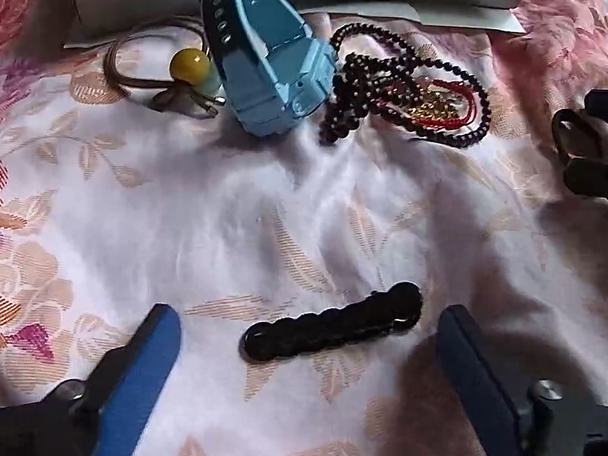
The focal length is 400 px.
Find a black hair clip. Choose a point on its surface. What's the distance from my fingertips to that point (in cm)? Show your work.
Where the fingertips would meet: at (308, 309), depth ≈ 13.1 cm
Black hair clip: at (332, 329), depth ≈ 11.7 cm
Forward = object depth − fingertip depth = 11.7 − 13.1 = -1.4 cm
Right of the fingertips ≈ 0.7 cm
Down from the fingertips ≈ 0.3 cm
Total distance = √(forward² + right² + down²) = √((-1.4)² + 0.7² + 0.3²) = 1.6 cm
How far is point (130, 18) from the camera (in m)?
0.187
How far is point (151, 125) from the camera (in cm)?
15.9
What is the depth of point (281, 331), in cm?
11.9
